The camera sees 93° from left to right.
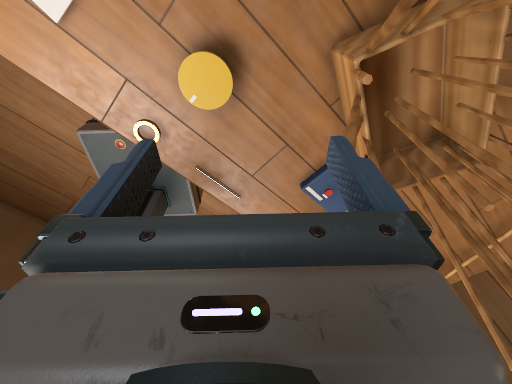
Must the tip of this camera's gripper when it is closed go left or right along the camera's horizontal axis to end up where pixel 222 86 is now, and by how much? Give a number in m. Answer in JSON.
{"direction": "left", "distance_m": 0.053}

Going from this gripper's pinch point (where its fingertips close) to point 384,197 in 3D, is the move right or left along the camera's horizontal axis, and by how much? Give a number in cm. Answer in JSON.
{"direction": "right", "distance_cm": 6.3}

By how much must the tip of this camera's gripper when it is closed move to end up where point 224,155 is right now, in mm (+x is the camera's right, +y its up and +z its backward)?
(-67, 60, -419)

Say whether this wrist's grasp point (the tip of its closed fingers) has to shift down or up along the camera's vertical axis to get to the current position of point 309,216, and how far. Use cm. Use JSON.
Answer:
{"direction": "down", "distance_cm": 3.5}

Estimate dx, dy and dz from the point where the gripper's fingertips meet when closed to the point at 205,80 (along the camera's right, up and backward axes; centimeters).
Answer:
(-8.3, 17.4, -28.0)

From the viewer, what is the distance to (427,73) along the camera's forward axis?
12.91 inches

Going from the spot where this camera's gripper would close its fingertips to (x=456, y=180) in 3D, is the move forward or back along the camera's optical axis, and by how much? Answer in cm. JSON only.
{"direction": "forward", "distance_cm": 8.4}

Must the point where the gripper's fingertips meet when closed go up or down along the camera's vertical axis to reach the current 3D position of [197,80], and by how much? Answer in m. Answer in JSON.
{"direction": "up", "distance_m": 0.174}

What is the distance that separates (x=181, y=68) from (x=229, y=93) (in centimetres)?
9.2

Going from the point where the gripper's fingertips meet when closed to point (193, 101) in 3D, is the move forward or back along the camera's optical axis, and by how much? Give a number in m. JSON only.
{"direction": "forward", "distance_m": 0.300}

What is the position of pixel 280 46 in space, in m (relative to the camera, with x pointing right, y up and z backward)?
(0.045, 0.266, -0.446)

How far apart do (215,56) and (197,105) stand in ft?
0.31

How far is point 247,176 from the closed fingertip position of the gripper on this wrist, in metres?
0.46

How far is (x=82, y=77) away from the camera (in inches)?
18.47

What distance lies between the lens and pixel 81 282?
0.06 meters

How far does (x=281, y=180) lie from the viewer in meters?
0.63

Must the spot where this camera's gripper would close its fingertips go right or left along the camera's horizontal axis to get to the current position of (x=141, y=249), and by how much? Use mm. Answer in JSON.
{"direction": "left", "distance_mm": 24}

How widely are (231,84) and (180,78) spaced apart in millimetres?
91

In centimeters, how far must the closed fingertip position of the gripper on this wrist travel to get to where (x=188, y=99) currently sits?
35.4

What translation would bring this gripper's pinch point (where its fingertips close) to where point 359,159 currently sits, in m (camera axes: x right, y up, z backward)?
(0.063, -0.010, 0.032)
